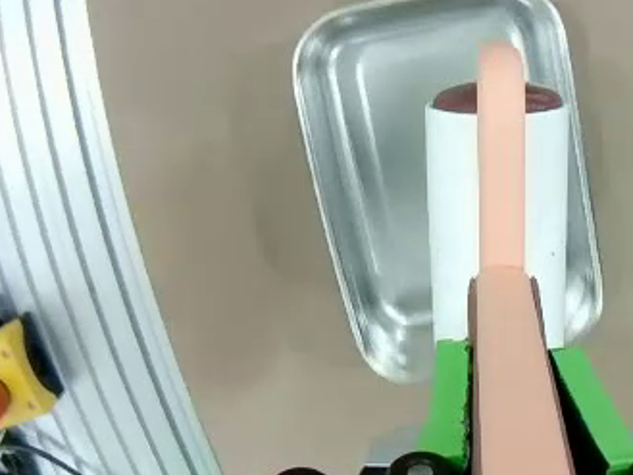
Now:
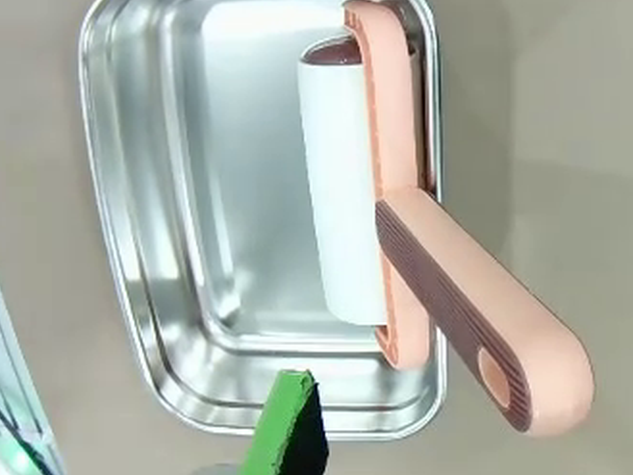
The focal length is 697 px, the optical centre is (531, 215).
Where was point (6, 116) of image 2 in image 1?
[174, 166]
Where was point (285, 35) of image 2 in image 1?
[421, 59]
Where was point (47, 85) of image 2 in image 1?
[214, 132]
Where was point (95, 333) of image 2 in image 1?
[269, 347]
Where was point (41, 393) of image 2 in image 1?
[211, 424]
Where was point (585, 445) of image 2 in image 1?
out of view
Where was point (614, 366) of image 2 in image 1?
out of view
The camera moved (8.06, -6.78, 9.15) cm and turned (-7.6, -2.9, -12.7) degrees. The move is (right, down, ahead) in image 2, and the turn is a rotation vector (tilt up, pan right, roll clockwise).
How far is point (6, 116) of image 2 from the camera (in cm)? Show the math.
Match in image 1: (174, 166)
Lens distortion: too large to triangulate
Estimated depth ≈ 25.7 cm
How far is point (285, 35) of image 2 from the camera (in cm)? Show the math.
Match in image 1: (421, 59)
Lens distortion: too large to triangulate
Estimated depth ≈ 25.7 cm
